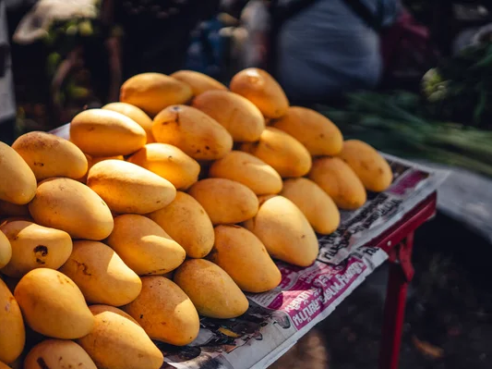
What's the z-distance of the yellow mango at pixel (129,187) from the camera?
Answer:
About 123.1cm
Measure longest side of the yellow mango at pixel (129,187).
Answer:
About 12.5cm
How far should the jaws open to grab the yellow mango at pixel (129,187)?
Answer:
About 7.1cm
